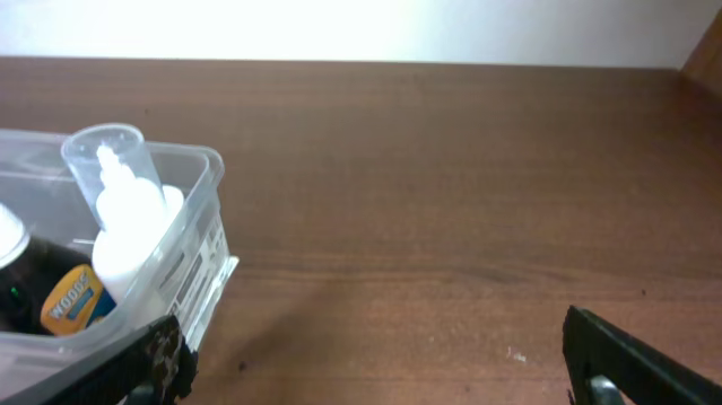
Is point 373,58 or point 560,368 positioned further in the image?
point 373,58

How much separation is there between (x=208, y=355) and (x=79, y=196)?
0.450 ft

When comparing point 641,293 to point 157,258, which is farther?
point 641,293

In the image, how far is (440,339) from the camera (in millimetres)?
246

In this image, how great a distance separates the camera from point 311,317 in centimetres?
25.4

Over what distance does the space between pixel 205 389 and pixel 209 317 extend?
43mm

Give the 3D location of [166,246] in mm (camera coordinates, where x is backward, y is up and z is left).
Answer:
(-172, -21, 92)

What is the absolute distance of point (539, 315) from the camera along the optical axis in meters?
0.261

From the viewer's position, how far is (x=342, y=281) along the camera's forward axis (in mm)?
277

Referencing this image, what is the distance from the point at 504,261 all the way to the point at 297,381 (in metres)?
0.182

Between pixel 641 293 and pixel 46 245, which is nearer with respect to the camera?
pixel 46 245

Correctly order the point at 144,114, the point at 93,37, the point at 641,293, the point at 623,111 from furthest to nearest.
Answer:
the point at 93,37 > the point at 623,111 > the point at 144,114 > the point at 641,293

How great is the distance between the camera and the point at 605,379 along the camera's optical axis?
0.074 metres

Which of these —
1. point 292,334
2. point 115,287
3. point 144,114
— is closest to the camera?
point 115,287

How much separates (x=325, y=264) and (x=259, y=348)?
0.079 metres

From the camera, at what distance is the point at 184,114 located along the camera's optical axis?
0.442 meters

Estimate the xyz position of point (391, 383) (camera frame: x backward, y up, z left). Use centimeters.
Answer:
(-22.3, -11.1, -1.9)

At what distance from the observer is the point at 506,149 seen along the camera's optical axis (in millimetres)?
412

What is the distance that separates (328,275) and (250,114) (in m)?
0.260

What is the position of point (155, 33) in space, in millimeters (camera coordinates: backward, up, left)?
(-536, 252, 305)

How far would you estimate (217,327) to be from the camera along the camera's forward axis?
0.807 feet

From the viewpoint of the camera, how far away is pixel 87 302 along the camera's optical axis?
19.4cm

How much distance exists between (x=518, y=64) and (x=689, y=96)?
24.2 centimetres
